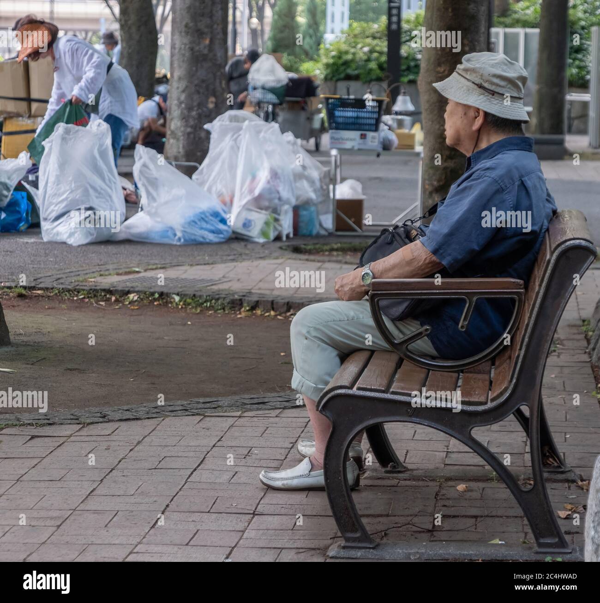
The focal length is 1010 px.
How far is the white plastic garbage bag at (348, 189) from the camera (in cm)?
1101.6
